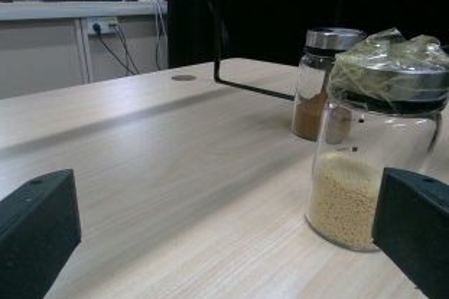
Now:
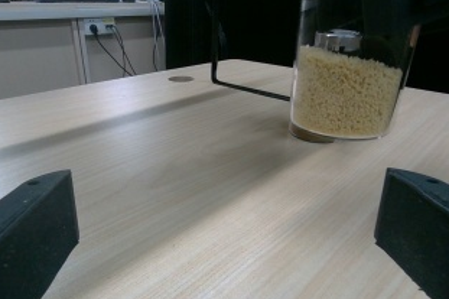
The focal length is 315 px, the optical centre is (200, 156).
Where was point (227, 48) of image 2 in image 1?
[230, 47]
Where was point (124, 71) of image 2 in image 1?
[127, 70]
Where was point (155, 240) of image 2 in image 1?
[157, 238]
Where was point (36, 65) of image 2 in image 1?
[40, 64]
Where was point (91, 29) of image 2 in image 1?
[94, 28]
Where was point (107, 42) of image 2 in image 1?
[110, 41]
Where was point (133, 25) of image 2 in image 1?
[136, 24]
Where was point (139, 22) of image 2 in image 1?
[142, 21]
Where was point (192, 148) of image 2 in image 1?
[195, 147]
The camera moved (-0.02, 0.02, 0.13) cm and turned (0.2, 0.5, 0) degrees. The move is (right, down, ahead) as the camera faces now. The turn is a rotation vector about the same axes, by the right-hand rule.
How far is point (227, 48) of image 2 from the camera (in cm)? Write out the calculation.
Match in image 1: (230, 47)
Lens distortion: small
Corrected for the turn = (230, 47) rotated by (-0.2, -0.5, 0) degrees = (227, 48)
Shift in x = 227 − 227 = 0 px, too small to triangulate
Depth by eye ≈ 148.0 cm
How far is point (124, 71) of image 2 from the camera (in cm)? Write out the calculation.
Match in image 1: (127, 70)
Lens distortion: small
Corrected for the turn = (127, 70) rotated by (-0.2, -0.5, 0) degrees = (124, 71)
Shift in x = 124 − 124 = 0 px, too small to triangulate
Depth by eye ≈ 181.3 cm
